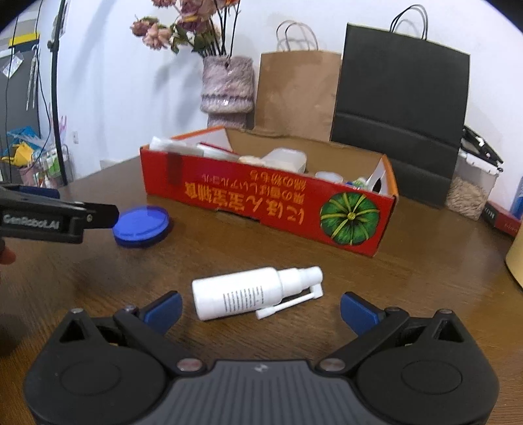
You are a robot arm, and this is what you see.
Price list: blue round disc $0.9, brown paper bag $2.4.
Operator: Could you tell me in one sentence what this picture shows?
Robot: A white cylindrical object with a clip-like piece lies on a dark wooden table in front of black gripper fingers, with a red patterned box, a blue disc, bags and a vase of flowers behind it.
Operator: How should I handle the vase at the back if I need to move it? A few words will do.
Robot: Hold it upright with both hands.
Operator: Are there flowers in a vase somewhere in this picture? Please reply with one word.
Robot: Yes
Operator: 4.8 cm wide hole, the object near (251,292) pass or not
Robot: Yes
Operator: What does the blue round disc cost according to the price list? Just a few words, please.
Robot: $0.9
